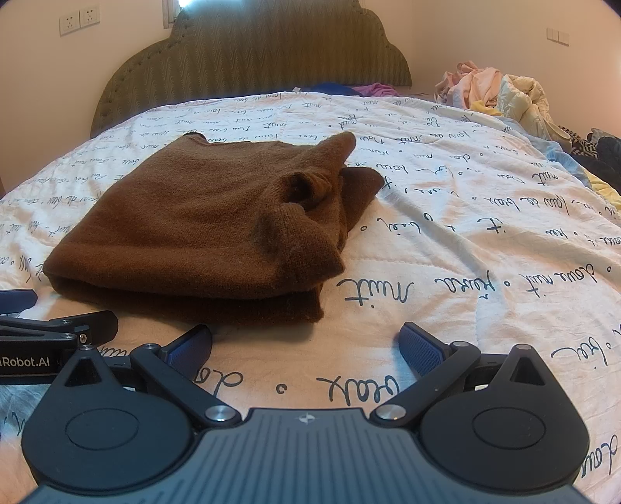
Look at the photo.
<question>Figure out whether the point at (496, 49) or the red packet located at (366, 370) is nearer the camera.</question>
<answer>Can't see any red packet.</answer>
